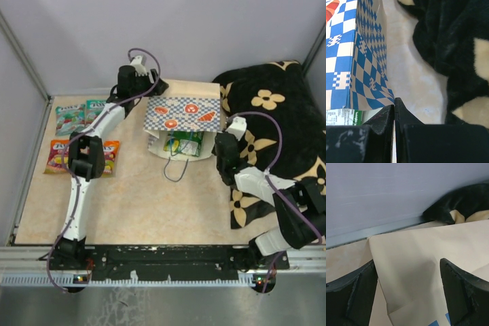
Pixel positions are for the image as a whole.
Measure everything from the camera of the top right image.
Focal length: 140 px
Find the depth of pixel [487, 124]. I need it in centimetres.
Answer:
16.7
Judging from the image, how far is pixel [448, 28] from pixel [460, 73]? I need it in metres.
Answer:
0.066
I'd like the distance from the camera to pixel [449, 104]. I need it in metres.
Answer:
0.236
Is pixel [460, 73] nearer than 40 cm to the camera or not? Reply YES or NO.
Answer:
YES
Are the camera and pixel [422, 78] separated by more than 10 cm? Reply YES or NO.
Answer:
YES
